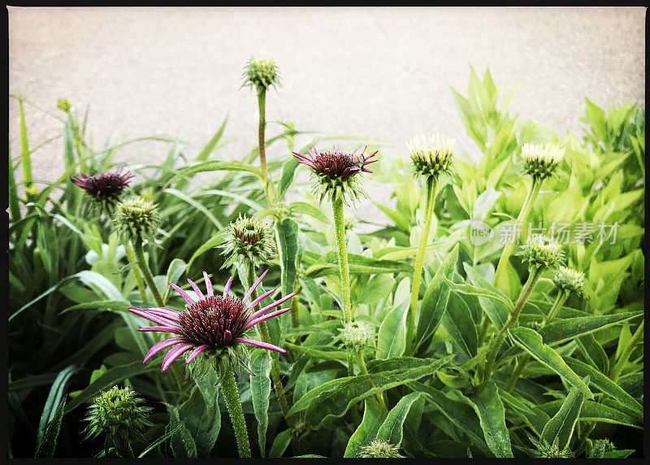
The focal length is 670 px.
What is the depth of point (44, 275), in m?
0.616
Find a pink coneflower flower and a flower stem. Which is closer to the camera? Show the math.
Pink coneflower flower: pixel (210, 322), depth: about 33.3 cm
Flower stem: pixel (419, 264), depth: about 41.7 cm
Comparison: 33.3 < 41.7
Answer: pink coneflower flower
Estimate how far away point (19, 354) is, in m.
0.593
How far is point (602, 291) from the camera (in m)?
0.490
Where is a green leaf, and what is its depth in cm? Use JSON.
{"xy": [356, 391], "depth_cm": 39.8}
